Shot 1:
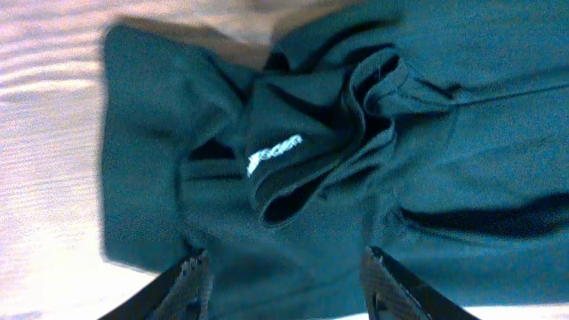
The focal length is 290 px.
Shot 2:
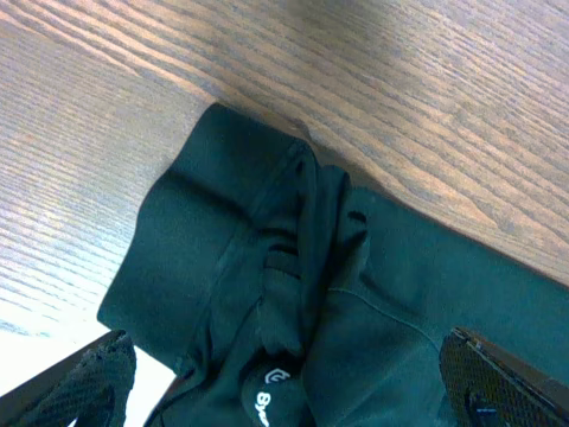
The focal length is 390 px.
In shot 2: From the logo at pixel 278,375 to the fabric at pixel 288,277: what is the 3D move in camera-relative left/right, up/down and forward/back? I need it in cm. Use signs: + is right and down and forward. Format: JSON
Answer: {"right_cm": 0.7, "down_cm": -6.7, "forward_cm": -0.2}
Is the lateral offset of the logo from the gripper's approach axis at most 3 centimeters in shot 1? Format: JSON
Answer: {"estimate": true}
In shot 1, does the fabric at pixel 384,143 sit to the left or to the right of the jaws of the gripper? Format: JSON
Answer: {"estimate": "right"}
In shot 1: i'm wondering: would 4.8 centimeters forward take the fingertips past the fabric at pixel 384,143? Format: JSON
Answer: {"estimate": false}
